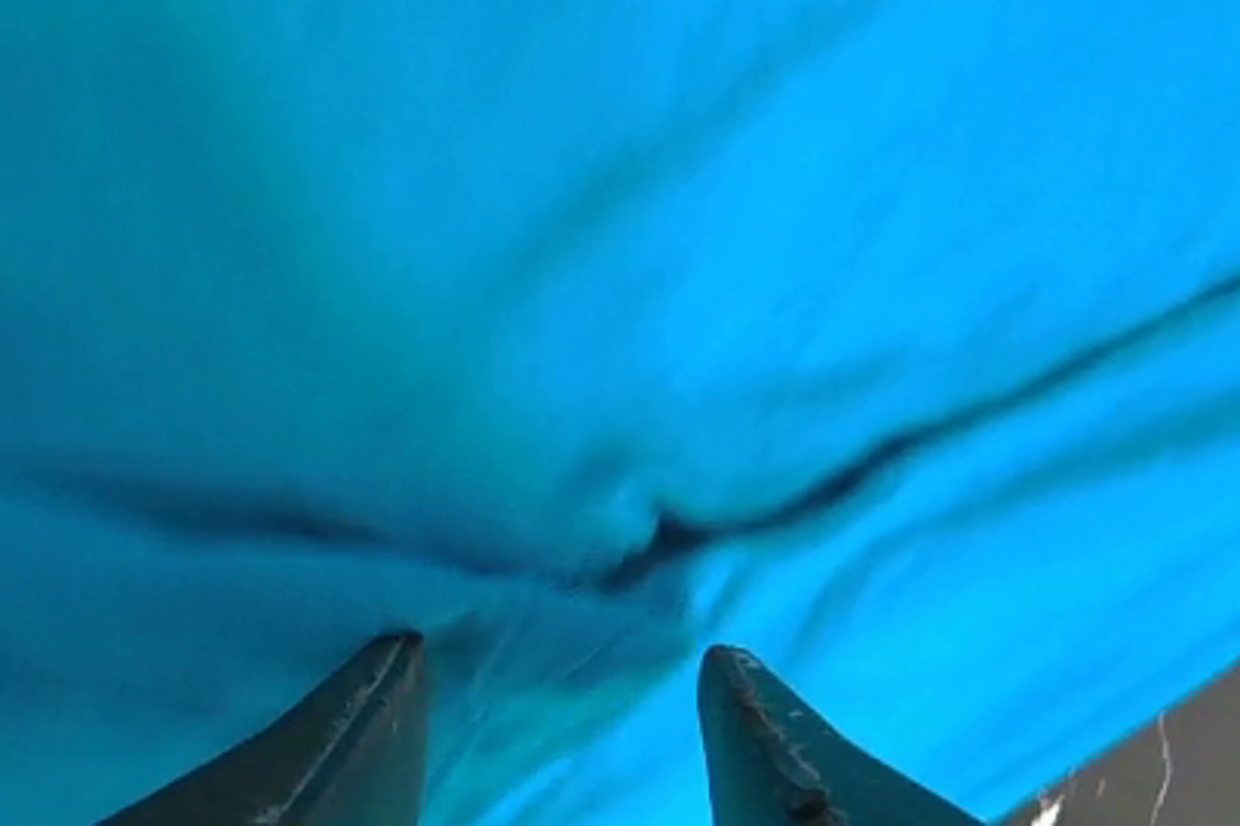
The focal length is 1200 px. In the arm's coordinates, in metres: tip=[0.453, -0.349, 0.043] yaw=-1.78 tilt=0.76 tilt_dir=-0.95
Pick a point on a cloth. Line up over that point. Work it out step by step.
Cloth: pixel (937, 244)
Spot straight below the gripper: (511, 641)
Error right in the image ≈ 0.078 m
Error up in the image ≈ 0.048 m
Image right, in the arm's axes = (cos(yaw), sin(yaw)) = (cos(-1.78), sin(-1.78)) = (-0.208, -0.978)
Image up, in the arm's axes = (-sin(yaw), cos(yaw)) = (0.978, -0.208)
Move = error right * image right + error up * image up = 0.078 * (-0.208, -0.978) + 0.048 * (0.978, -0.208) = (0.031, -0.086) m
Target = tip + move = (0.453, -0.349) + (0.031, -0.086) = (0.484, -0.435) m
Distance to move = sqrt(0.031^2 + (-0.086)^2) = 0.091 m
Lined up to begin with (within 0.02 m)? 0.091 >= 0.02, so no
